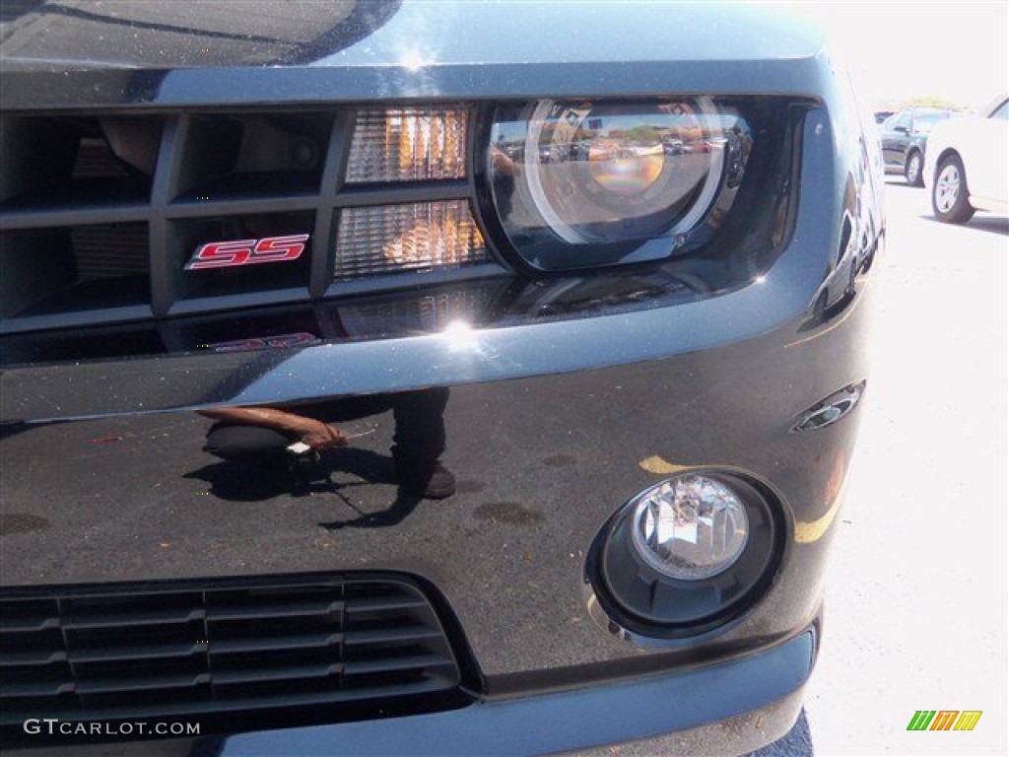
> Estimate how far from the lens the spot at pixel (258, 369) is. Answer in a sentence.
The z-distance from the camera to the spot at pixel (258, 369) is 42.5 in.
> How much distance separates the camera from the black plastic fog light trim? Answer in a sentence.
The black plastic fog light trim sits 48.2 in from the camera.
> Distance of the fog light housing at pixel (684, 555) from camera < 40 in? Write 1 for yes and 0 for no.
0
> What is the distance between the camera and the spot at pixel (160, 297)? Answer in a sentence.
Relative to the camera, the spot at pixel (160, 297) sits at a depth of 44.2 in.
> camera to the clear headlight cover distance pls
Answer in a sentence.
From where the picture was taken, the clear headlight cover is about 47.7 in away.
